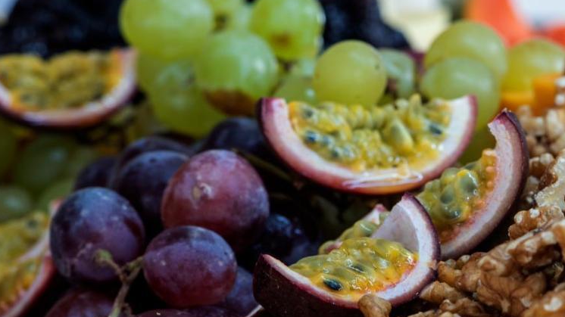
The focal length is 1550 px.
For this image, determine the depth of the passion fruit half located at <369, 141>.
I'd say 41.7 centimeters.
